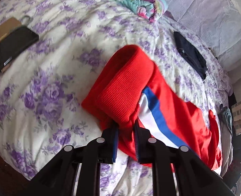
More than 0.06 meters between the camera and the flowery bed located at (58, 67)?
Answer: Yep.
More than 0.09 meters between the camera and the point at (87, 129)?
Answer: Yep.
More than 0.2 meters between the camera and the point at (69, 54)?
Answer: Nope.
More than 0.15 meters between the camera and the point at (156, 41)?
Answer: Yep.
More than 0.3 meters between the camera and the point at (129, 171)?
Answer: Nope.
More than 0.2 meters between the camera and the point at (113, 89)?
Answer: Nope.
